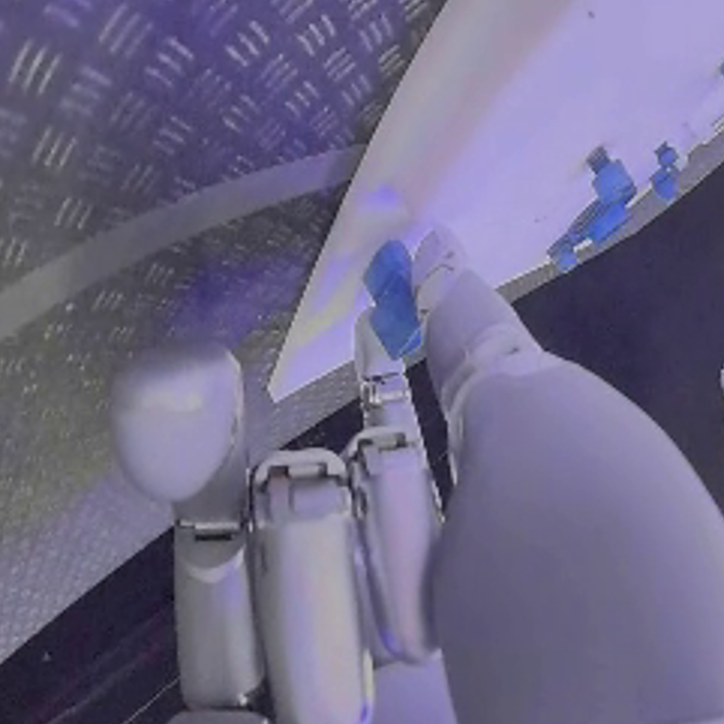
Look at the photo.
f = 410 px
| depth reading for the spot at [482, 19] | 64 mm. |
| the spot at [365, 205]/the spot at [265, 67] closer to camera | The spot at [265, 67]. |
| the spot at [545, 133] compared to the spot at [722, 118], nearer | The spot at [545, 133]. |
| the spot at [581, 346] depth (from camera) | 961 mm. |
